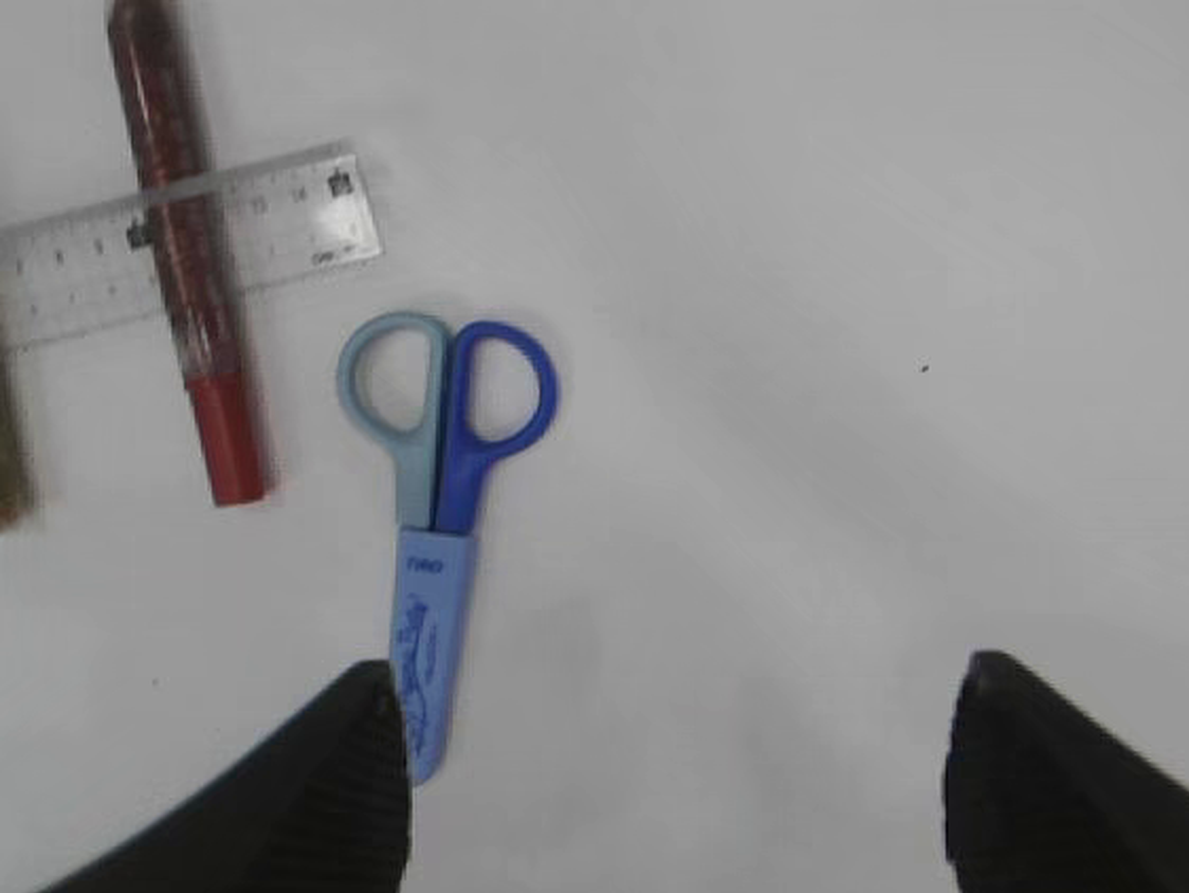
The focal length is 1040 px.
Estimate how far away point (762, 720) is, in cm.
27.1
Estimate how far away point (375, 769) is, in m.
0.106
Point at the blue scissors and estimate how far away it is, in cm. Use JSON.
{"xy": [432, 508], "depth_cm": 26.1}
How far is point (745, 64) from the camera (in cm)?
25.3
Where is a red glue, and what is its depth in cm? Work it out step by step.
Location: (187, 252)
Endpoints: (153, 257), (224, 243)
Size in the image = sqrt((224 - 153)^2 + (257 - 243)^2) = 72 px
Actual size ≈ 1.7 cm
Distance from the camera = focal length * actual size / size in the image = 1040 * 1.7 / 72 = 24.6 cm
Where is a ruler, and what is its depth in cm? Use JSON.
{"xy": [77, 265], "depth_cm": 25.9}
